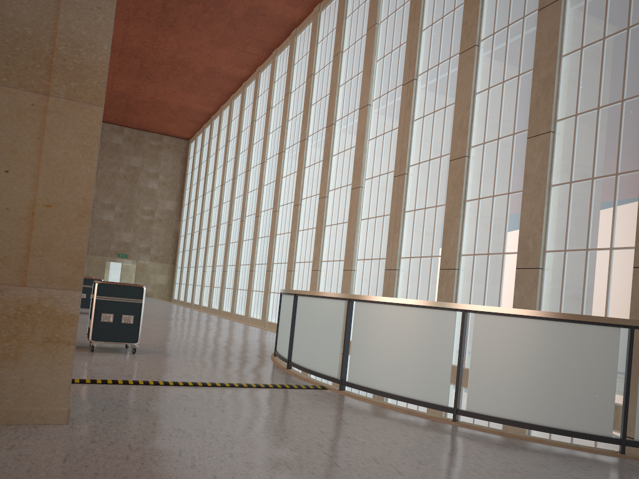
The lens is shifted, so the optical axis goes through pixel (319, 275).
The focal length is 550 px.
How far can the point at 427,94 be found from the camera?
64.2ft

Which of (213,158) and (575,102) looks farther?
(213,158)

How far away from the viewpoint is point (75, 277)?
6.05 meters

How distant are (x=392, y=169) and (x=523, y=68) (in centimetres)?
666

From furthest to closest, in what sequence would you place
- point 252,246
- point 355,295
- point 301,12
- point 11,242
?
1. point 252,246
2. point 301,12
3. point 355,295
4. point 11,242

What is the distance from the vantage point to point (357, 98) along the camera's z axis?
24.5 m

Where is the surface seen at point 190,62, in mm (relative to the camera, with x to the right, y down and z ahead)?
(-9146, -15097, 39004)

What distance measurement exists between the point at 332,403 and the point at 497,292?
27.2 ft

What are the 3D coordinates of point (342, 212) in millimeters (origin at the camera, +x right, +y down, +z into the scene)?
(1017, -2800, 24649)

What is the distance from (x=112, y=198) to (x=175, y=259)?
29.2 ft

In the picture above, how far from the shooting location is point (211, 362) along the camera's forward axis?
12218mm

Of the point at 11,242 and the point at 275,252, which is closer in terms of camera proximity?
the point at 11,242

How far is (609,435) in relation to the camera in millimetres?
7230

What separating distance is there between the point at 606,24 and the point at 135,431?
44.5 ft

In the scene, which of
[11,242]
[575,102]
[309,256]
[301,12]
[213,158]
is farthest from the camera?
[213,158]

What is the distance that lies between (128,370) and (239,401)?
9.68 feet

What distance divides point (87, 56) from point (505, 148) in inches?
489

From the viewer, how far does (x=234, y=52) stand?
36714 mm

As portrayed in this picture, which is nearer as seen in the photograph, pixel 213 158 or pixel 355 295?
pixel 355 295

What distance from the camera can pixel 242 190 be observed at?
39.6m

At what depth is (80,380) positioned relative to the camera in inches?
330

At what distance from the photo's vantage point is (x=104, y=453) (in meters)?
5.13

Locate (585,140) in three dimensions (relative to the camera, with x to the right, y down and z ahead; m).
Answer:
(6.37, -3.24, 13.22)
